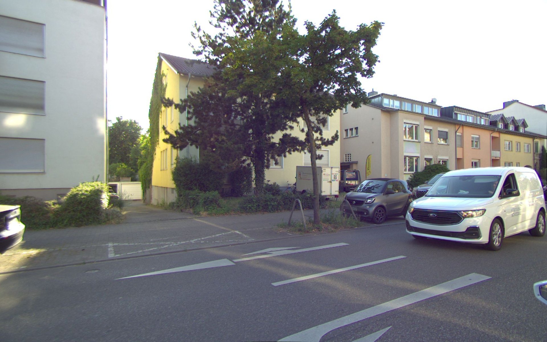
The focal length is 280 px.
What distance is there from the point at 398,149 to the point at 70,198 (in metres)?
25.8

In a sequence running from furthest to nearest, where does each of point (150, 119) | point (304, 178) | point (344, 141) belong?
point (344, 141), point (150, 119), point (304, 178)

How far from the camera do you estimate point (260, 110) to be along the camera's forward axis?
12474 millimetres

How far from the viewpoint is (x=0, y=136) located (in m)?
13.4

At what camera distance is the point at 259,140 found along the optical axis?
1449 cm

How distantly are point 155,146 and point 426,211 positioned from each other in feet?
79.0

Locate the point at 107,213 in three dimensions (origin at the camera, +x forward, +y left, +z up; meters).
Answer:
(9.31, 5.58, -1.28)

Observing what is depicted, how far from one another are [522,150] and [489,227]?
50896 millimetres

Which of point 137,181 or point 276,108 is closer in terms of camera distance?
point 276,108

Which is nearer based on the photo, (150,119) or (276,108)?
(276,108)

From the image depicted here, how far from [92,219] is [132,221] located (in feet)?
3.84

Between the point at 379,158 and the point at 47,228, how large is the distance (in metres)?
25.3

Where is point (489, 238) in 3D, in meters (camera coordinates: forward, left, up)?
(6.11, -4.66, -1.38)

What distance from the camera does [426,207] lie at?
680cm

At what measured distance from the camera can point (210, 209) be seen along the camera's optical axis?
11.2 metres

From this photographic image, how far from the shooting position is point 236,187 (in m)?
17.5

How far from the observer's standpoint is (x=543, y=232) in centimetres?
757

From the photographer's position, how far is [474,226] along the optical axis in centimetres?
601

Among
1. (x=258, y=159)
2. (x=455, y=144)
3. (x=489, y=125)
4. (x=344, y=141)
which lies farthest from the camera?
(x=489, y=125)

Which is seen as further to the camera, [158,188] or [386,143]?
[386,143]

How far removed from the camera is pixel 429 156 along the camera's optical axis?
1235 inches

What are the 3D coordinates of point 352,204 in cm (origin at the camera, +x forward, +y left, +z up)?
(1032, -284, -112)

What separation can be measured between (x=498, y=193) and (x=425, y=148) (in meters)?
27.1
